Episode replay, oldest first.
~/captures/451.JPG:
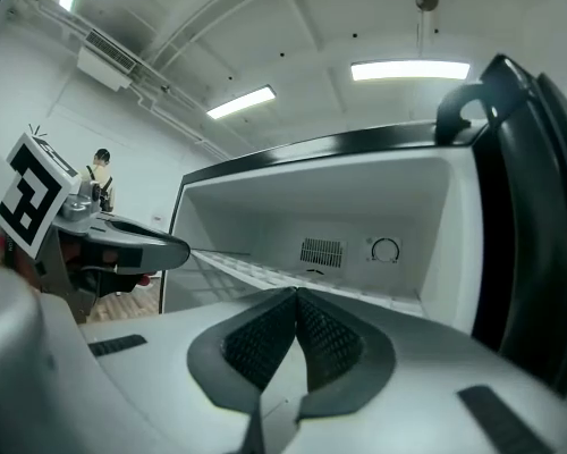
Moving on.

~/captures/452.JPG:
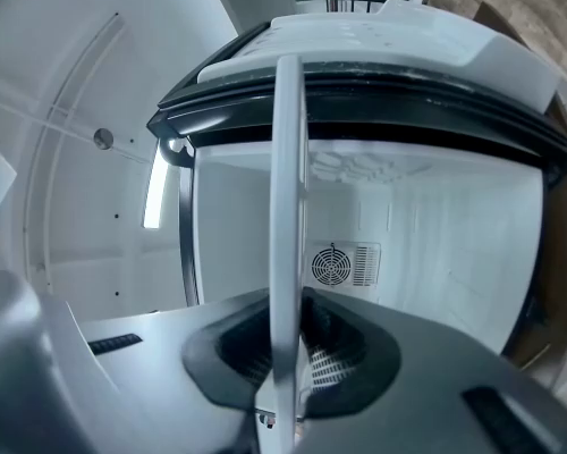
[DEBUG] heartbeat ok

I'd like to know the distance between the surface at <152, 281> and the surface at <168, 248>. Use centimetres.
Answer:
62.7 cm
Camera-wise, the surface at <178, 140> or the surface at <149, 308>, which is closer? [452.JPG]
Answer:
the surface at <178, 140>
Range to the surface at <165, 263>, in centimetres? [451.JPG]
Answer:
15.5 cm
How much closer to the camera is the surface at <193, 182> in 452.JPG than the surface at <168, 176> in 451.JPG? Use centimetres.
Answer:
273.6 cm
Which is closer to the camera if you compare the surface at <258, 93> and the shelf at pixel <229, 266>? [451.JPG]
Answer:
the shelf at pixel <229, 266>
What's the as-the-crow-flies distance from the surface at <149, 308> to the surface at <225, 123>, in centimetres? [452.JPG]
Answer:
343.8 cm
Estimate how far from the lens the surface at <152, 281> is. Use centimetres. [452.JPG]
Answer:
245.0 cm
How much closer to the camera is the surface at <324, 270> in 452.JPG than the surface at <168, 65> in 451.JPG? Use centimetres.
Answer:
143.1 cm
